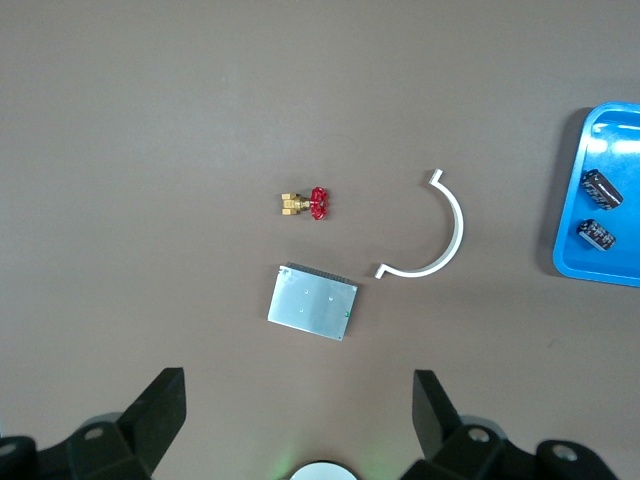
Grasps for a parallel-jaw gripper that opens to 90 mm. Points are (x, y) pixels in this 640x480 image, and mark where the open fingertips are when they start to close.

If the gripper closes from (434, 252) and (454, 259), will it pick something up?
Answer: Yes

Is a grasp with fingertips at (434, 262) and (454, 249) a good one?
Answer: No

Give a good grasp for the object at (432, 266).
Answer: [[441, 243], [459, 252]]

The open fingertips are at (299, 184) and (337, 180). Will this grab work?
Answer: No

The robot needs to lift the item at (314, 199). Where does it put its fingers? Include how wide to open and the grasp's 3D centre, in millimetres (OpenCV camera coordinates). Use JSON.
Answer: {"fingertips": [[307, 202], [332, 203]], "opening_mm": 42, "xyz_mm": [-5, -67, 632]}

